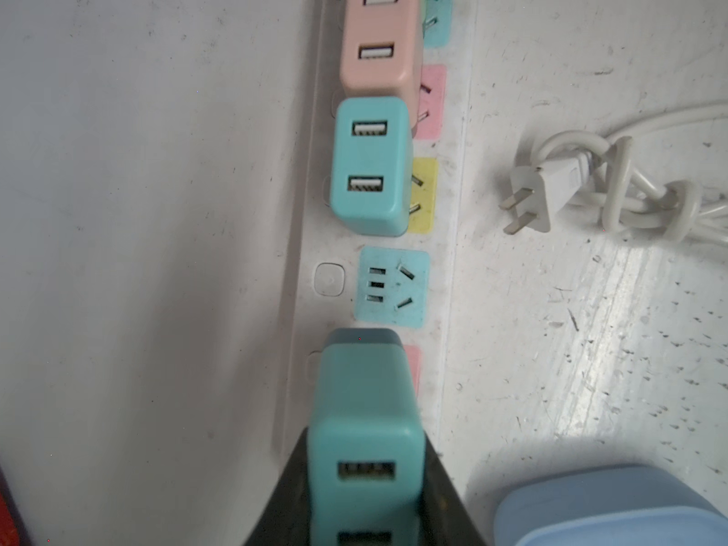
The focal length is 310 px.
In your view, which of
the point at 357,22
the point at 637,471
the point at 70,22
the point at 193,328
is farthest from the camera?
the point at 70,22

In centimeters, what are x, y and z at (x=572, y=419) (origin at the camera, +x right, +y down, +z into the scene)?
(10.7, 7.0, 16.0)

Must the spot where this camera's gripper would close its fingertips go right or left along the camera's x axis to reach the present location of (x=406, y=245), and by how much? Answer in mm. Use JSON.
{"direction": "right", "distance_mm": 22}

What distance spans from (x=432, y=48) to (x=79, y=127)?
25.7 cm

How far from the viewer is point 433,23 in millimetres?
145

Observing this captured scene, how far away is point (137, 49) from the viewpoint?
0.215 metres

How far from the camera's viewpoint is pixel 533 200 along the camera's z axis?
14.4cm

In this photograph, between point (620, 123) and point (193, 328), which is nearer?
point (620, 123)

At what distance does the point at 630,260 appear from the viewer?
0.155 metres

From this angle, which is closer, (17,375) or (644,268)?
(644,268)

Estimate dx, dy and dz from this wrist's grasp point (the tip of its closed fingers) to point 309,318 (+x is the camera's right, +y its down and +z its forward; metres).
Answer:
(-0.027, -0.027, 0.061)

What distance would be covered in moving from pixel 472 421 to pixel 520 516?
0.135ft

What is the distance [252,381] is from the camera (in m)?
0.196

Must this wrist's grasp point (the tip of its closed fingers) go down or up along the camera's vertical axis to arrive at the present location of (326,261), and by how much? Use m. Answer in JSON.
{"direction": "up", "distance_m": 0.054}

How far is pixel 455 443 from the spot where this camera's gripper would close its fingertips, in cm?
10.0

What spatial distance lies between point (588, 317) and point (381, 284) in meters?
0.108

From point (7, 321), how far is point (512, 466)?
0.368m

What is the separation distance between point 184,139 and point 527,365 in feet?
0.822

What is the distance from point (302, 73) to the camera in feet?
0.623

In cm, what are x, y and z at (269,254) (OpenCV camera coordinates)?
(-6.0, -1.2, 19.4)

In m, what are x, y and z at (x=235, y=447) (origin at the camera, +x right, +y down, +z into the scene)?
(-0.083, 0.104, 0.198)

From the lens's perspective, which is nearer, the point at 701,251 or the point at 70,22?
the point at 701,251

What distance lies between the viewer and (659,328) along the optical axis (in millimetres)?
153

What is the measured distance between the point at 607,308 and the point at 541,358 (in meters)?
0.040

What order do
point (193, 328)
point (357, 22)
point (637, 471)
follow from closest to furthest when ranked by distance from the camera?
point (357, 22), point (637, 471), point (193, 328)

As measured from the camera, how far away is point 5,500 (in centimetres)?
23.5

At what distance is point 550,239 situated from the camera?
0.162m
